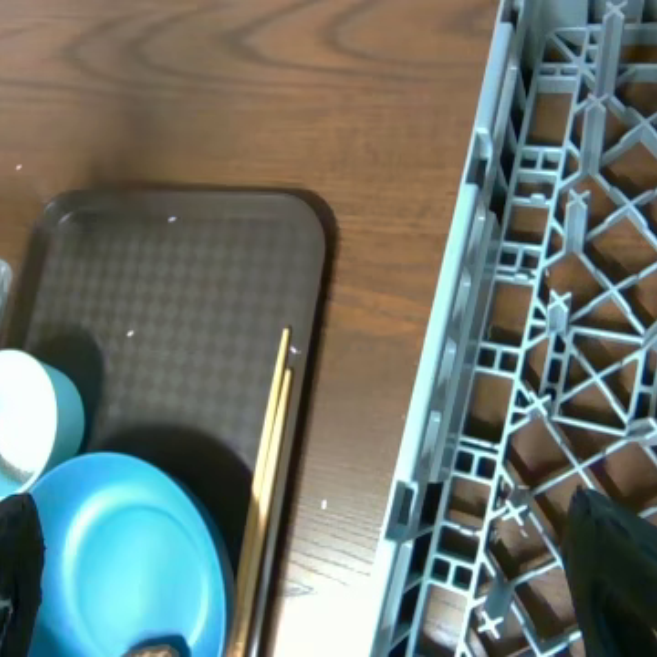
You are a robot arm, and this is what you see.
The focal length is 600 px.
Query: Quick one: gripper-relative move to the blue plate at (x=137, y=577), all three components, in inches?
Result: left 5.2in; down 11.4in; forward 10.1in
